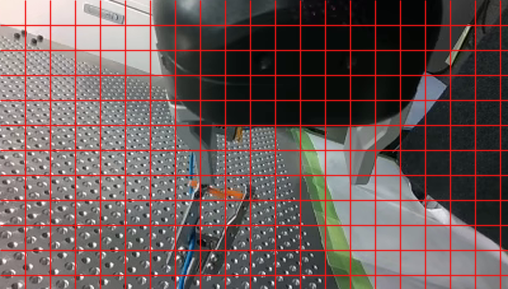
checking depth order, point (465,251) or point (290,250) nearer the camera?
Point (290,250)
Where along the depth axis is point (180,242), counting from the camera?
22.1 centimetres
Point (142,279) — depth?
34.4 centimetres
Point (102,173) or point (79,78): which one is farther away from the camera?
Point (79,78)
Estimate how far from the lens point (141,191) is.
45.3 centimetres
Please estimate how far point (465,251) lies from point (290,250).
38.7 centimetres
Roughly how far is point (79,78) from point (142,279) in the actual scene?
44.3 centimetres
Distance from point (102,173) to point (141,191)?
5.3 centimetres
